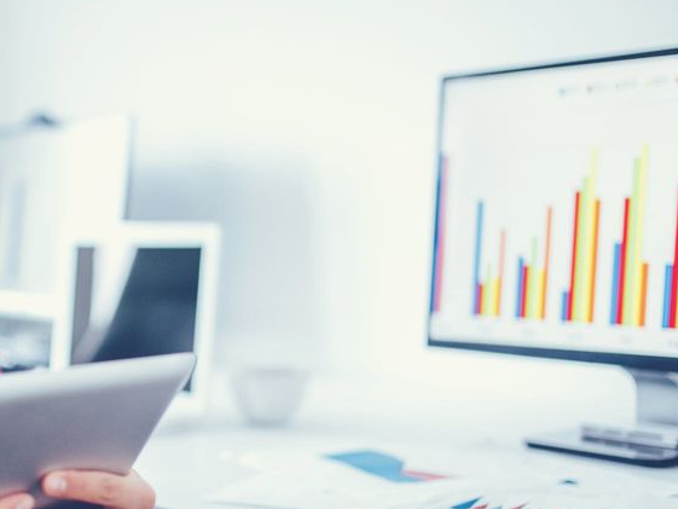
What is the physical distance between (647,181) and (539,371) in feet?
1.34

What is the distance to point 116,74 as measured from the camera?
200 cm

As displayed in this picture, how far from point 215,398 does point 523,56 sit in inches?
27.0

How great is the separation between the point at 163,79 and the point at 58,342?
0.59 metres

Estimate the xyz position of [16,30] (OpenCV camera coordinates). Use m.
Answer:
(-0.73, -0.51, 2.22)

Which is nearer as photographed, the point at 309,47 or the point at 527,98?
the point at 527,98

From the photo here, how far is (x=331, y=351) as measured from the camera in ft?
5.64

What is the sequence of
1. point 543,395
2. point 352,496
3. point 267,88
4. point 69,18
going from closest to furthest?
1. point 352,496
2. point 543,395
3. point 267,88
4. point 69,18

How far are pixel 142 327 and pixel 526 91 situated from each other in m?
0.64

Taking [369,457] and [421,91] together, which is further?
[421,91]

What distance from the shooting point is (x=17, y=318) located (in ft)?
6.04

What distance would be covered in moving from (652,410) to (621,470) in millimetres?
177

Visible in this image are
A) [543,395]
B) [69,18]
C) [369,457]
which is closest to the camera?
[369,457]

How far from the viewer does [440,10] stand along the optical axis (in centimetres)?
159

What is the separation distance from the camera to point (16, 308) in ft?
6.03

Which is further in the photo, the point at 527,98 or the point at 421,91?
the point at 421,91

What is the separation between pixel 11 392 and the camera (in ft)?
1.88

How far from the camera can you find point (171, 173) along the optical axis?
1.91 meters

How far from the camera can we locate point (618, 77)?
122 centimetres

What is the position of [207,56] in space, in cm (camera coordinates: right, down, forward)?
(-24, -37, 186)

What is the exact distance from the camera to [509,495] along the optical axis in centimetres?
98

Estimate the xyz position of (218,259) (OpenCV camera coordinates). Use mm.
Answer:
(-178, 7, 1494)

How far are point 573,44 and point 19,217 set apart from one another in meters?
1.06
